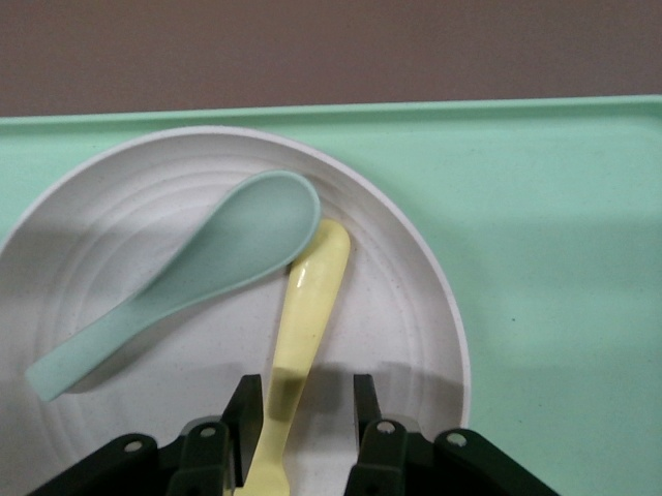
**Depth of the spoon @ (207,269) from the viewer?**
Approximately 16.3 centimetres

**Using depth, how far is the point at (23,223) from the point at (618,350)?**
Approximately 25.3 centimetres

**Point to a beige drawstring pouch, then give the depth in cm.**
I'd need a view that shows the beige drawstring pouch, and this one doesn't.

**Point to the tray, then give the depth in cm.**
(559,258), 17.4 centimetres

